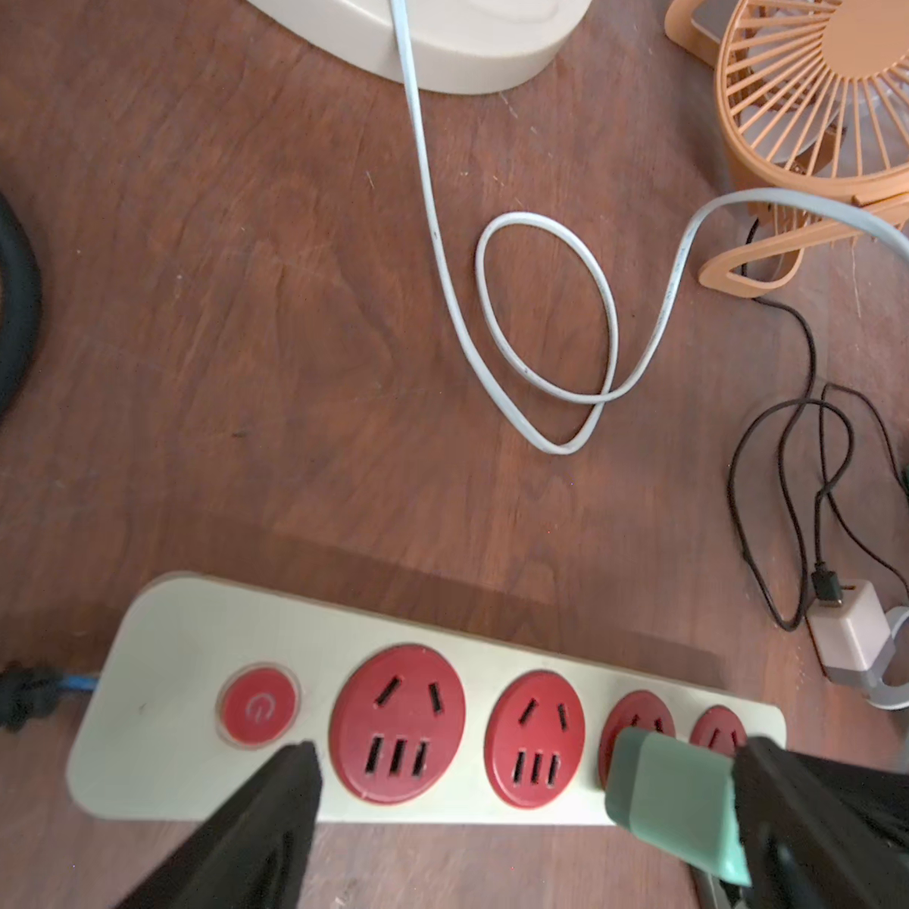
In photo terms, if a rope tied to the cream power strip is pulled rightwards, does the cream power strip move toward the centre or away from the centre?
[A] away from the centre
[B] toward the centre
Answer: [B] toward the centre
If this photo were flipped top-to-bottom, which side of the green plug would the cream power strip be on: right or left?
[A] left
[B] right
Answer: [A] left
With y pointing up, when moving the mouse from the green plug to the cream power strip, is the vertical offset positive or negative?
[A] negative
[B] positive
Answer: [B] positive
Were the photo printed and hung upside down on a wall, which of the cream power strip or the green plug would be seen nearer the ceiling?
[A] the cream power strip
[B] the green plug
Answer: [B] the green plug
Which side of the green plug do I put my fingers on to slide it farther from the gripper, right or left, in the camera view?
[A] left
[B] right
Answer: [A] left
